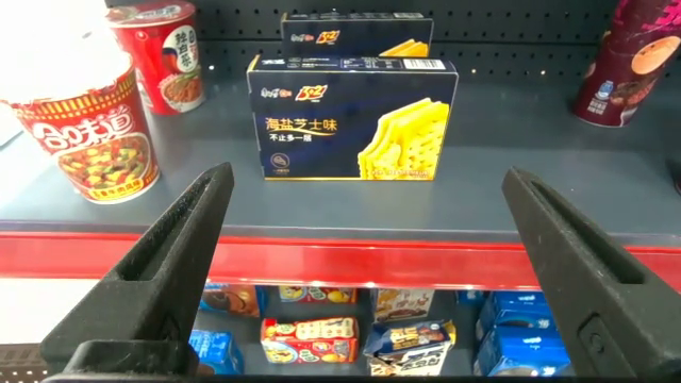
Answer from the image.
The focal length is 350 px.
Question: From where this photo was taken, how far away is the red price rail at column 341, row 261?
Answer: 27.8cm

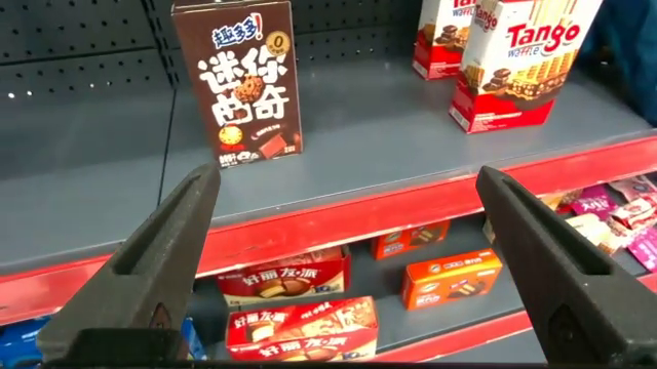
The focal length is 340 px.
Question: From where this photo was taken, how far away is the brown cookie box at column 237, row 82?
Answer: 25.8cm

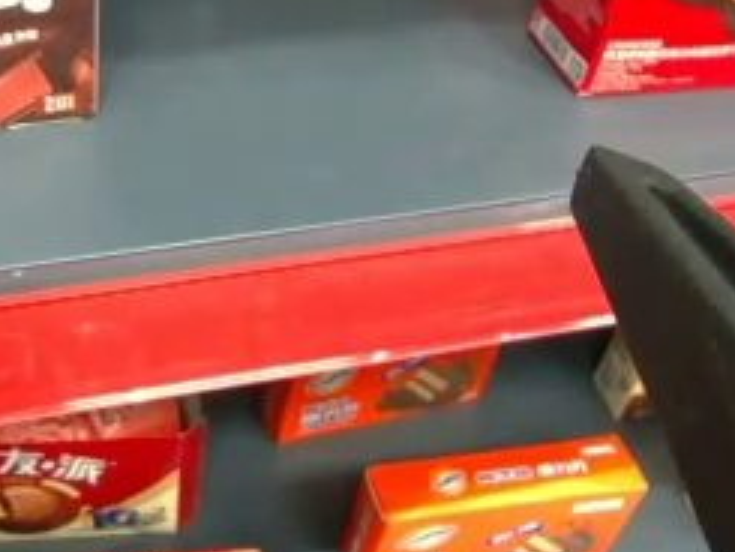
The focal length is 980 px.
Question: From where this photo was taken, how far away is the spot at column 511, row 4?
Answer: 37.7cm

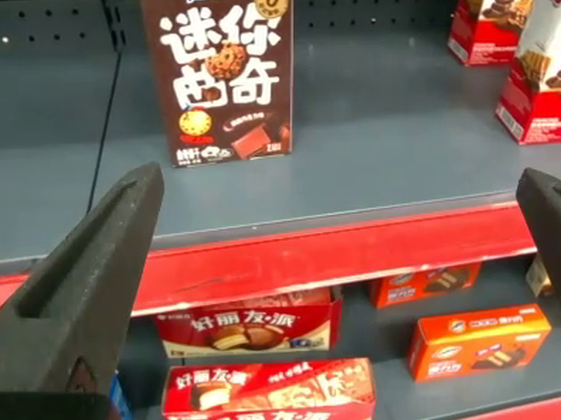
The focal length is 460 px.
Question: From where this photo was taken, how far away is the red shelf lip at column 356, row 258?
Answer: 26.4cm

